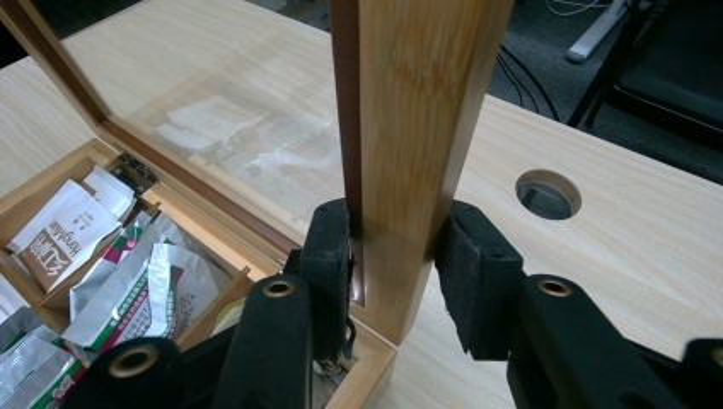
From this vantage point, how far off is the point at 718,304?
About 23.7cm.
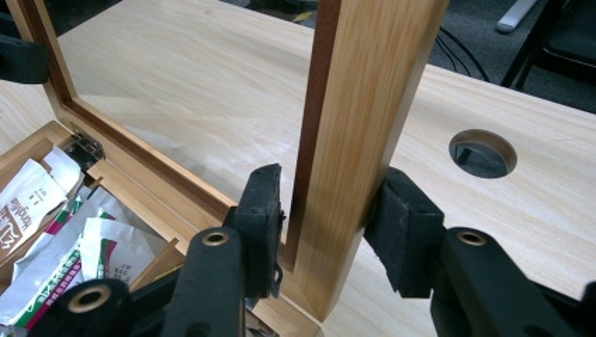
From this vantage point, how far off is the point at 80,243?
About 14.6cm.
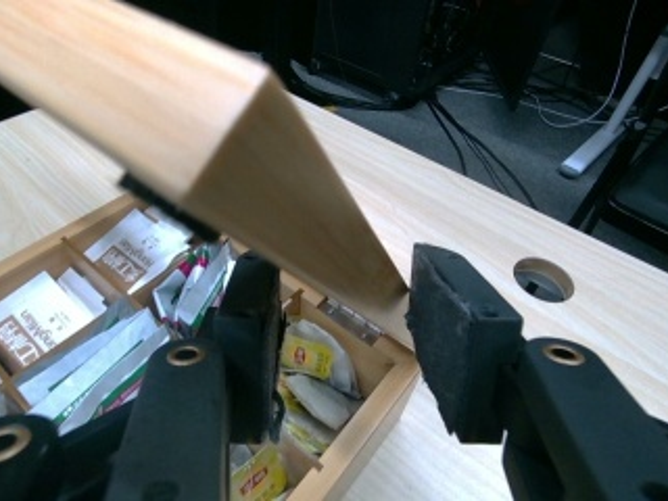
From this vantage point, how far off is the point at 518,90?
About 162.2cm.
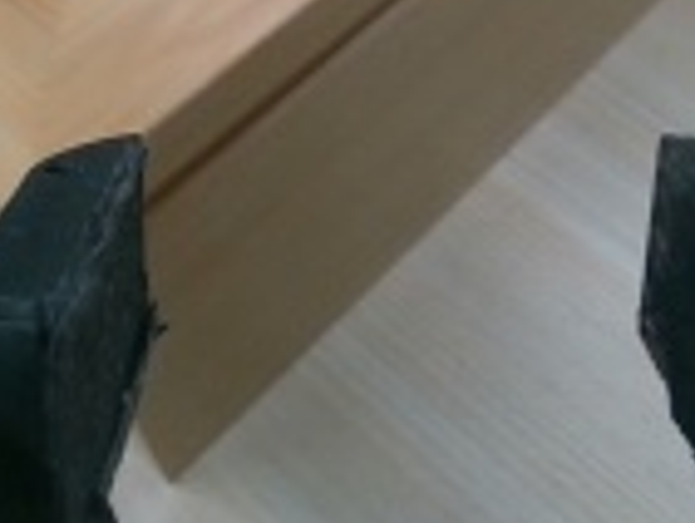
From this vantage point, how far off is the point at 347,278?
About 19.5cm.
